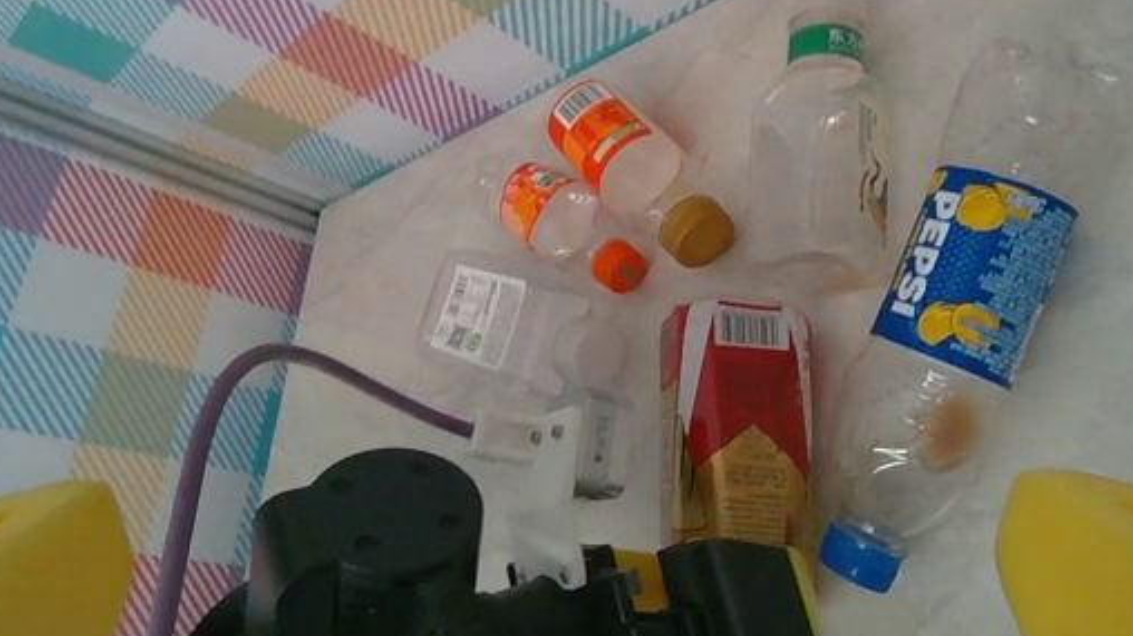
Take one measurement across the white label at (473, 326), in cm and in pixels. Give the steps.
Physical size ~ 5.9 cm
Opposite edges: (462, 357), (494, 274)
Size in pixels = sqrt((494 - 462)**2 + (357 - 274)**2) = 89 px
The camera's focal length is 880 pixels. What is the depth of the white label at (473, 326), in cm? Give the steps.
Depth = focal length * physical size / size in pixels = 880 * 5.9 / 89 = 58.3 cm
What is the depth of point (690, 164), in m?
0.559
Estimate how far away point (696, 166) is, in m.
0.556
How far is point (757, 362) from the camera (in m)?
0.399
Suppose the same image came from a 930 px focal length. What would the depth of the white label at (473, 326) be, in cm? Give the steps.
Depth = focal length * physical size / size in pixels = 930 * 5.9 / 89 = 61.7 cm
